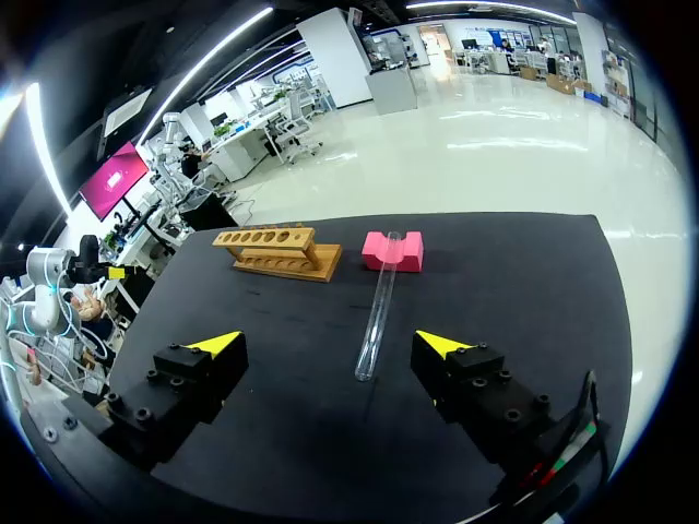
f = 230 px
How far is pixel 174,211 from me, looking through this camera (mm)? 2638
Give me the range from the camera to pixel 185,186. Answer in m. 2.816
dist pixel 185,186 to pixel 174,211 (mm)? 450
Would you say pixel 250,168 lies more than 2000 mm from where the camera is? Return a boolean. true
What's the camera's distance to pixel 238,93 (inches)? 193.8
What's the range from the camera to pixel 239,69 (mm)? 4300
